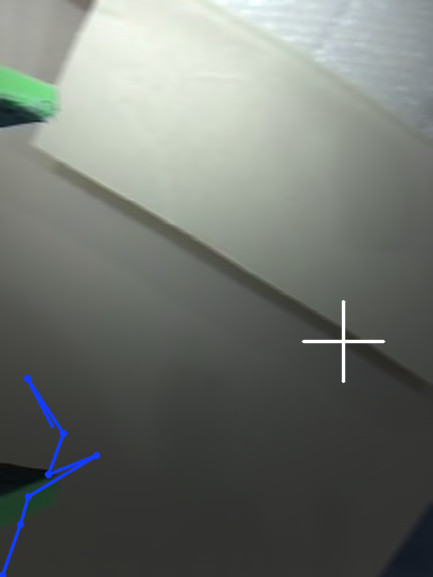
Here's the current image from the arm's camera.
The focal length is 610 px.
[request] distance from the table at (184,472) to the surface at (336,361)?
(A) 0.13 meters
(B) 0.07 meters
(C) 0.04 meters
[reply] (A)
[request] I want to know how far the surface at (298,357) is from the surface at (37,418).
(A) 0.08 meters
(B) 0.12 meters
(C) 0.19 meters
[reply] (C)
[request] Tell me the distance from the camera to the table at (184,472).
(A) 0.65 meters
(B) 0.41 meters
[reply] (B)
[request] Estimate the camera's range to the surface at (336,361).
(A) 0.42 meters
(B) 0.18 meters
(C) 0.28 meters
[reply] (A)
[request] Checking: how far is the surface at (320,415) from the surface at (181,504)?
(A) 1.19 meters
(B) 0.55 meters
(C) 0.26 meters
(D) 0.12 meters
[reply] (D)
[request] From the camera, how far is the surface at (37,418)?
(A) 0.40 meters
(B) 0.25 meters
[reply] (A)
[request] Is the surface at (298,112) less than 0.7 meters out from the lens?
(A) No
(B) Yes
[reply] (B)
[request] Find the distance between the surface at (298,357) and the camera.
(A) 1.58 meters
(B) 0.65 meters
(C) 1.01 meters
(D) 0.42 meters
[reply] (D)
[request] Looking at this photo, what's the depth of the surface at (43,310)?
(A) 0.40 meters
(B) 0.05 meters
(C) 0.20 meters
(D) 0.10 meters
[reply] (A)
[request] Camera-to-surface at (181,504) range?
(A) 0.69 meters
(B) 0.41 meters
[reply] (B)
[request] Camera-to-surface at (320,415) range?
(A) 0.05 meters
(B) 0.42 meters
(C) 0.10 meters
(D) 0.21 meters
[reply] (B)
